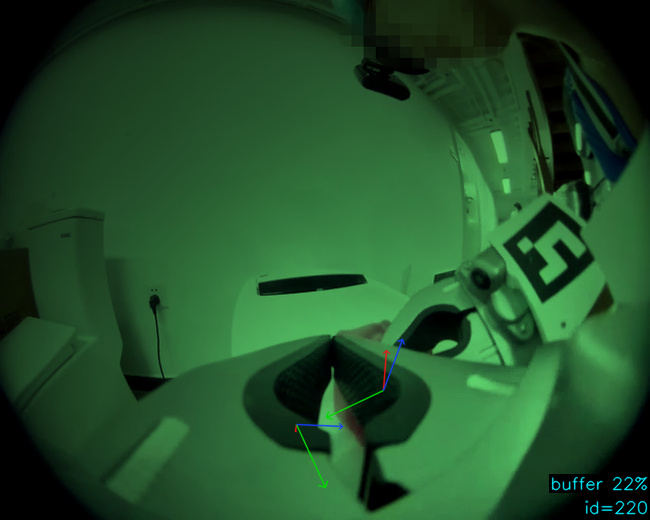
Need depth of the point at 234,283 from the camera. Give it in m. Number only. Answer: 0.484
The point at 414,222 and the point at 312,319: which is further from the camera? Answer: point at 414,222
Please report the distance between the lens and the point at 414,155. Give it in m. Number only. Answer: 0.949
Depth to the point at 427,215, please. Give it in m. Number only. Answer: 1.058
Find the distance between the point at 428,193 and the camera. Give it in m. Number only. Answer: 1.059
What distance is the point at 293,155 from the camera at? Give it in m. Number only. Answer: 0.548
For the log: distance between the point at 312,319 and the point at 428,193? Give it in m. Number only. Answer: 1.332
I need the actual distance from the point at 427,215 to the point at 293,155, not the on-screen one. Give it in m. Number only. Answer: 1.057
